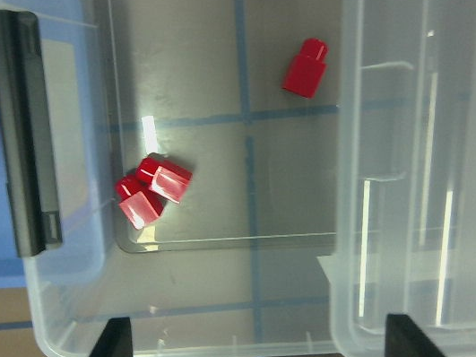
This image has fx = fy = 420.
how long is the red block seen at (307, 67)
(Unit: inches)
2.3 in

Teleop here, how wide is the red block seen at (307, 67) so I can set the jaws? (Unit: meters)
0.032 m

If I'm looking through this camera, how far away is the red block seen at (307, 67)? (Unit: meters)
0.423 m

